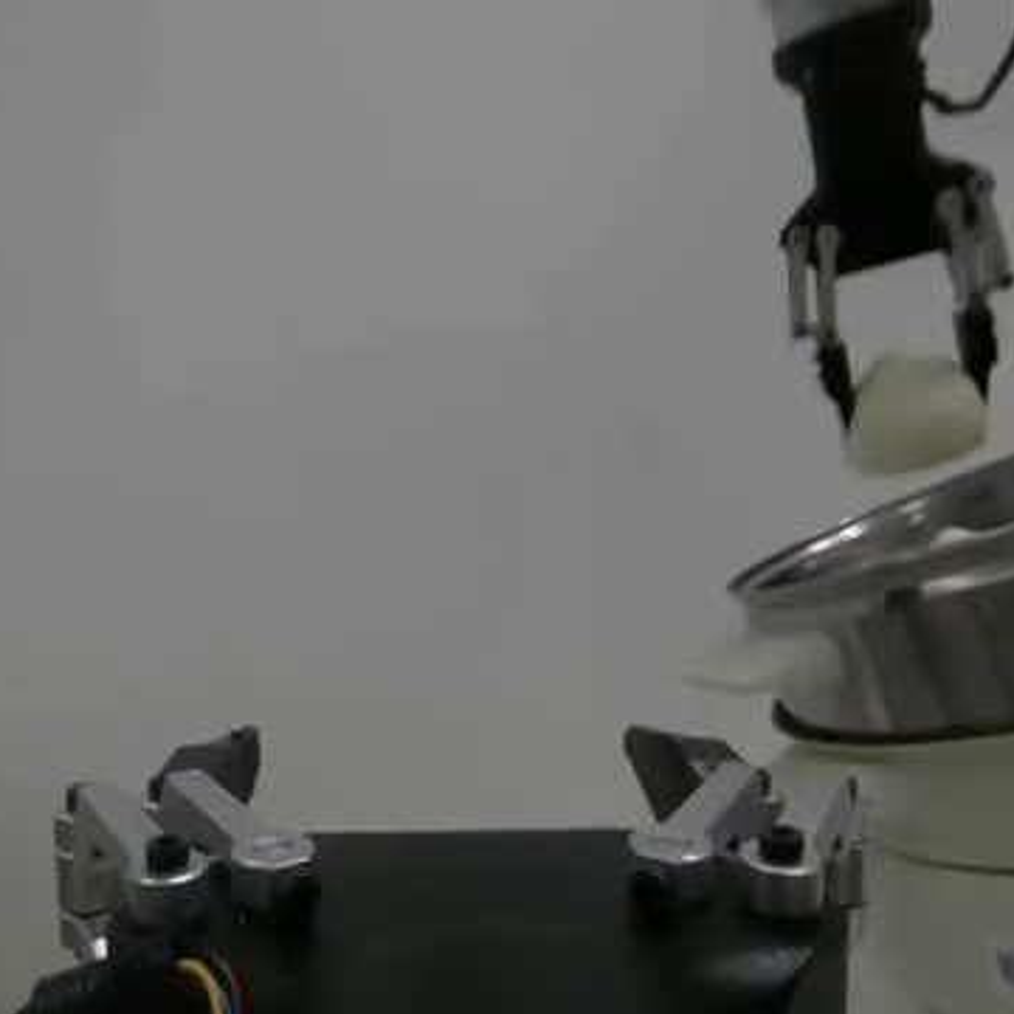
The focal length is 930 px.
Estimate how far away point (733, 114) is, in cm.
69.2
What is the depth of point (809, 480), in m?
0.70
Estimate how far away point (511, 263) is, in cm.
70.5
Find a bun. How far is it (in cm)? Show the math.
Pixel: (902, 415)
Edge pixels: (916, 353), (916, 468)
Apparent size = 468 - 353 = 115 px
Actual size ≈ 5.5 cm
Depth = focal length * actual size / apparent size = 930 * 5.5 / 115 = 44.5 cm
